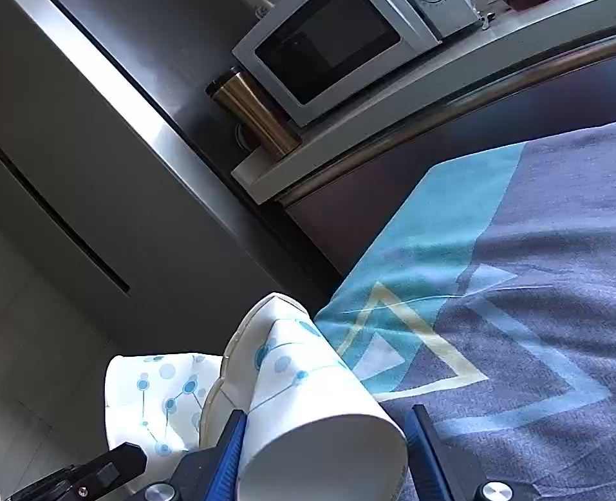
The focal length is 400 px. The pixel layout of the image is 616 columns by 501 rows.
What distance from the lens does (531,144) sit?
0.33 meters

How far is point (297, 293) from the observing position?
0.79m

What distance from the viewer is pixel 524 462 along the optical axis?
12.8 cm

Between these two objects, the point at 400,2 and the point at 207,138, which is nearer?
the point at 400,2

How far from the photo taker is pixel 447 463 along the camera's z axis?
7.8 centimetres

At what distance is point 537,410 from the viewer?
14.3cm

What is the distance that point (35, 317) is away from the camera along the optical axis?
1.20m

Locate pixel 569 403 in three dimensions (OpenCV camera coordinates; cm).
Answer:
(11.4, 6.1, 13.4)

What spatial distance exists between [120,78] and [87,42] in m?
0.12

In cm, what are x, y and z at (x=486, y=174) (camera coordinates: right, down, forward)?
(16.4, -7.7, 34.1)

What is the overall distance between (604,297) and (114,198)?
2.839 feet

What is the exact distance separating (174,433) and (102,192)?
2.505ft

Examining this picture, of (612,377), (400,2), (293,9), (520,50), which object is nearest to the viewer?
(612,377)

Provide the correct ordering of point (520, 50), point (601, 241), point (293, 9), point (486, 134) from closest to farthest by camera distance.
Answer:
1. point (601, 241)
2. point (520, 50)
3. point (486, 134)
4. point (293, 9)

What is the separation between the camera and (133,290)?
1026 millimetres

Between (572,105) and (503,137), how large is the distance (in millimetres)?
115

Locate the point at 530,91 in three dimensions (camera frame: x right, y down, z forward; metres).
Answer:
(0.289, -0.227, 0.441)

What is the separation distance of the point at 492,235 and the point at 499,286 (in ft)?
0.19

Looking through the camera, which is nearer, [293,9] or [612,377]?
[612,377]

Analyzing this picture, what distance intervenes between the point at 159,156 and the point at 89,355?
995 mm

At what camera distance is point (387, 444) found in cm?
9.5

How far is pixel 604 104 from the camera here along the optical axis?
1.297 feet

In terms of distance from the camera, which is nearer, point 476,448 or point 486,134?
point 476,448
